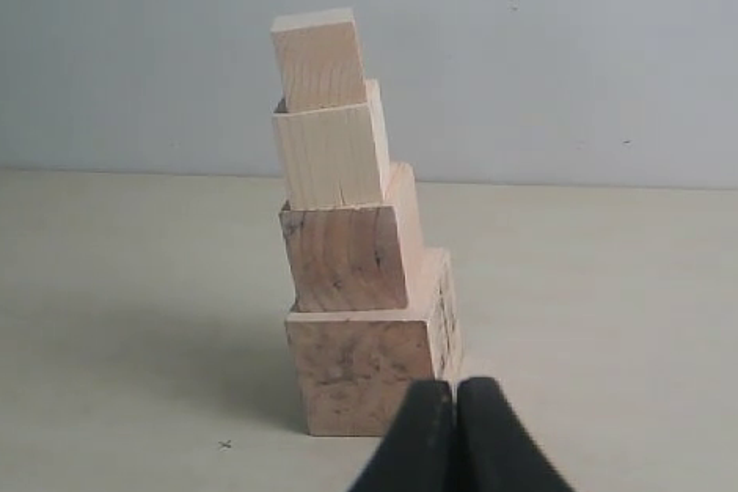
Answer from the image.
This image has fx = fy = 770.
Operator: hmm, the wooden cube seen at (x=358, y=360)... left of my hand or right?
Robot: left
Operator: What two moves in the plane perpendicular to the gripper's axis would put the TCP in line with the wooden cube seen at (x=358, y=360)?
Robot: left: 4.3 cm, then down: 13.8 cm
